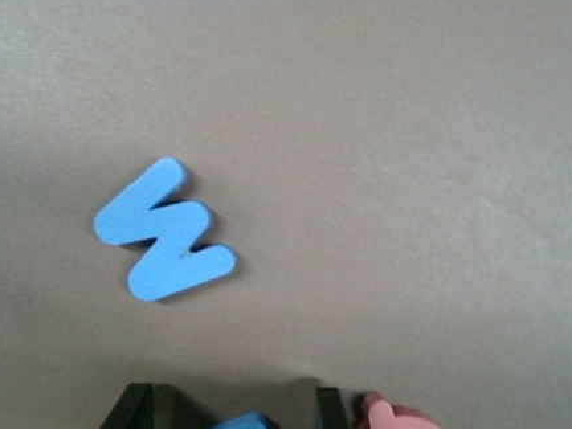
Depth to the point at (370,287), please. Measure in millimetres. Seen from the camera, the point at (370,287) lies at a depth of 157 mm.
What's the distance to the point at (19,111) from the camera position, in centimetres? The distance from the camera to the point at (19,111) is 15.3 cm.
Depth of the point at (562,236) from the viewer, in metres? From the lens, the point at (562,236) is about 0.158 m away.
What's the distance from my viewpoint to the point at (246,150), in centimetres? The point at (246,150) sits 15.5 cm from the camera.
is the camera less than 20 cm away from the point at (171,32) yes
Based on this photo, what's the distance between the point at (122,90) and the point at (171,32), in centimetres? Measured in 3D, the distance from the point at (122,90) to the point at (171,32) is 2.3 cm.
